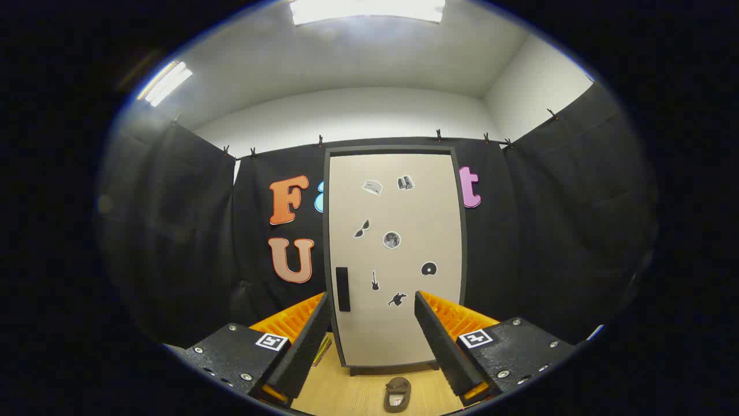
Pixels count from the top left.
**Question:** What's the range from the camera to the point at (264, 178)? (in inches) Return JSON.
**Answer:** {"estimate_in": 41.6}

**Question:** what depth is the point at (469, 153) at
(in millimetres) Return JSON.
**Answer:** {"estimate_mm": 1068}

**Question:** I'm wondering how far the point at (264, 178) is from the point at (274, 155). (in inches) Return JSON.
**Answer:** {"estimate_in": 8.2}

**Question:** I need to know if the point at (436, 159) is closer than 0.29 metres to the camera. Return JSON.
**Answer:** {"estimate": false}

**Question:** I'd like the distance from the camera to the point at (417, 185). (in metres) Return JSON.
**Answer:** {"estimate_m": 0.460}

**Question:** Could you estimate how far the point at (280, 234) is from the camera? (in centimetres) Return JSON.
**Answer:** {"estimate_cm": 96.3}

